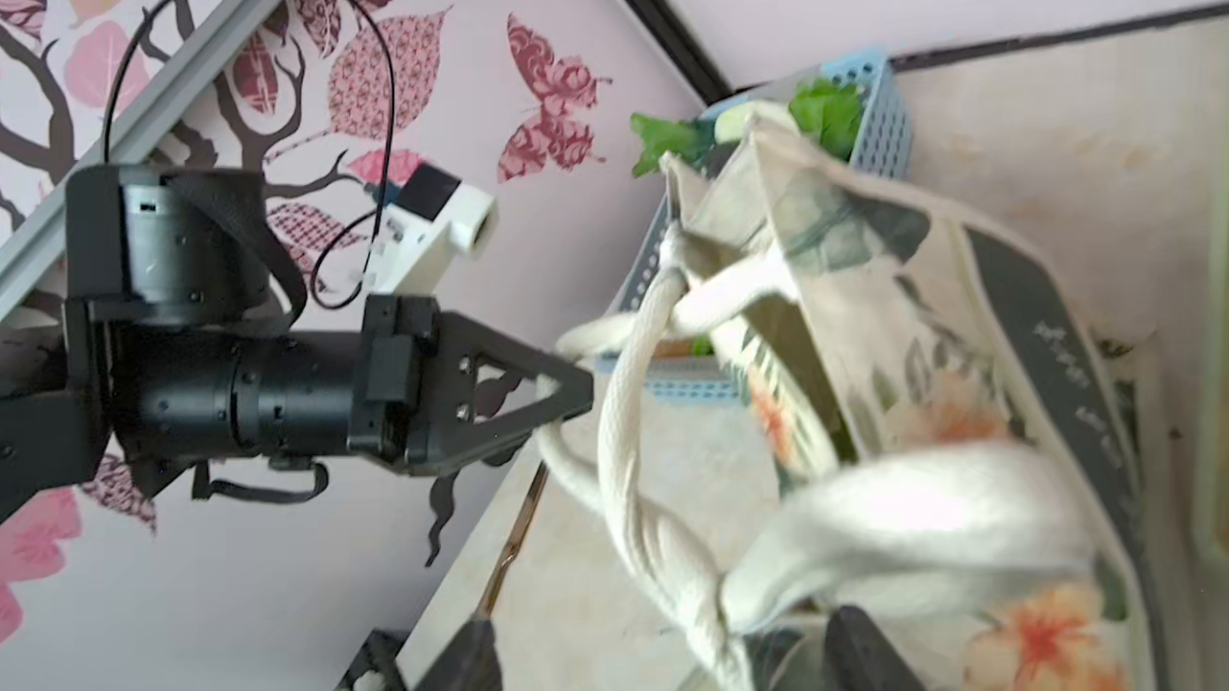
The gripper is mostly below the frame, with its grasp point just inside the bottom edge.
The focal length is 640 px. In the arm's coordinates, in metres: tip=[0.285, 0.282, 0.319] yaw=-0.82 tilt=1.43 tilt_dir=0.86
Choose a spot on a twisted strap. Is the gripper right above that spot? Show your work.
Twisted strap: pixel (691, 576)
Going straight down, the gripper lands: below the image
Error right in the image ≈ -0.037 m
Error up in the image ≈ 0.051 m
Image right, in the arm's axes = (cos(yaw), sin(yaw)) = (cos(-0.82), sin(-0.82)) = (0.682, -0.731)
Image up, in the arm's axes = (-sin(yaw), cos(yaw)) = (0.731, 0.682)
Move = error right × image right + error up × image up = -0.037 × (0.682, -0.731) + 0.051 × (0.731, 0.682) = (0.012, 0.062) m
New position = tip + move = (0.285, 0.282) + (0.012, 0.062) = (0.297, 0.344) m
Length of the move = √(0.012² + 0.062²) = 0.063 m
Lined up (within 0.02 m)? 0.063 ≥ 0.02, so no
